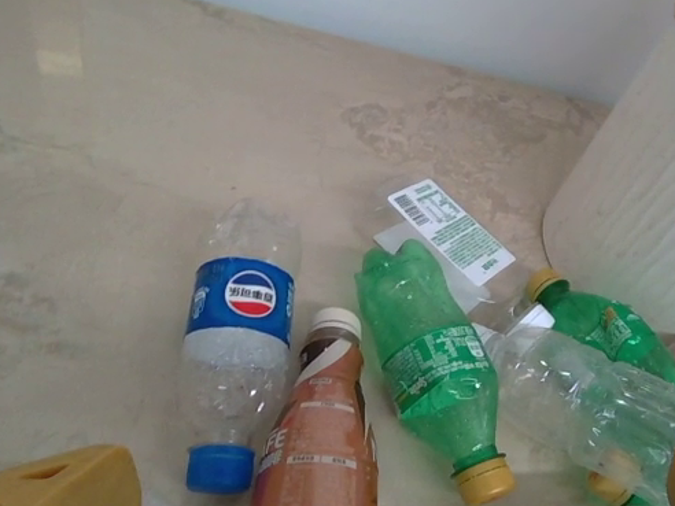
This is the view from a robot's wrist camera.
**Between the claim that the green bottle at x=434, y=362 is further left than the brown bottle at x=314, y=479 and the claim that the brown bottle at x=314, y=479 is further left than the green bottle at x=434, y=362, which is mistaken, the second claim or the first claim?**
The first claim.

**If the green bottle at x=434, y=362 were nudged slightly to the left from the camera's view, would the green bottle at x=434, y=362 and the brown bottle at x=314, y=479 end up further apart or closer together?**
Closer together.

**If the gripper must avoid moving toward the blue-label bottle at x=239, y=342, should it shift right or left in the camera image?**
Right.

**In top-left-origin pixel coordinates, is the y of the brown bottle at x=314, y=479 minus the y of the blue-label bottle at x=239, y=342 negative or positive?**
Positive.

